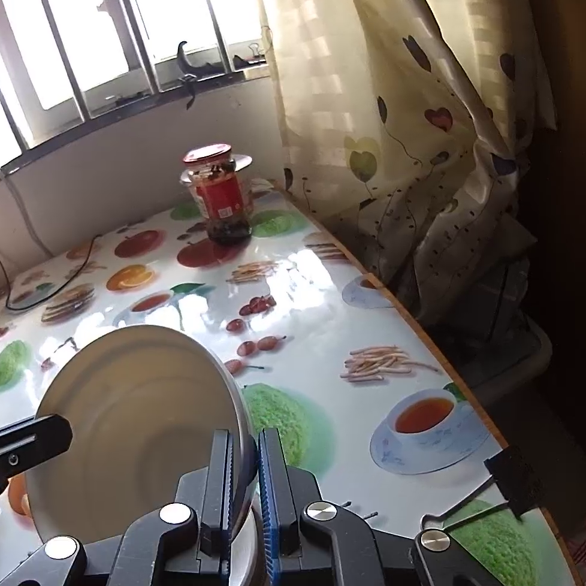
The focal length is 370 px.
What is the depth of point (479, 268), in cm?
53.5
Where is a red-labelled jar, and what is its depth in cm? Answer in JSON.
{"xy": [211, 167], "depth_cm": 43.1}
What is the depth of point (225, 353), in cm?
35.6
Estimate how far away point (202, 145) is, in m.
0.63
